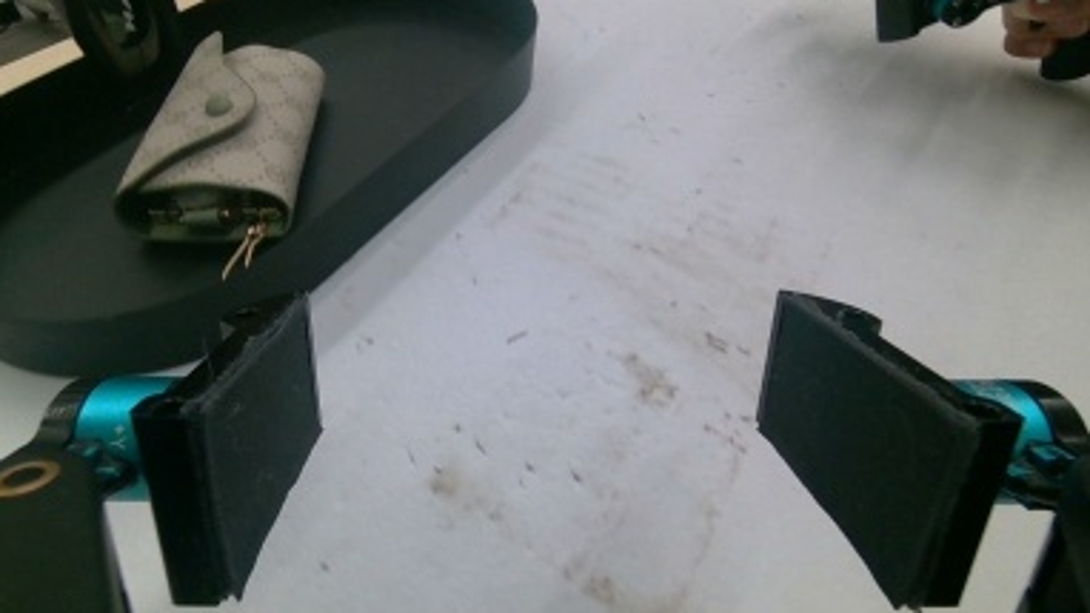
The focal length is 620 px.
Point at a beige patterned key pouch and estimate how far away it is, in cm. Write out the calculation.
Pixel: (209, 181)
Endpoints: (148, 127), (300, 165)
Size in the image = sqrt((300 - 148)^2 + (165 - 127)^2) = 157 px
Physical size: about 5.8 cm
Depth = focal length * physical size / size in the image = 620 * 5.8 / 157 = 22.9 cm
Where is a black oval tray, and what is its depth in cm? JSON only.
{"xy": [84, 300], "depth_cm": 22.0}
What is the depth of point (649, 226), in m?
0.255
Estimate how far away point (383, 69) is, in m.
0.322
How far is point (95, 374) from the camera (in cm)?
19.9
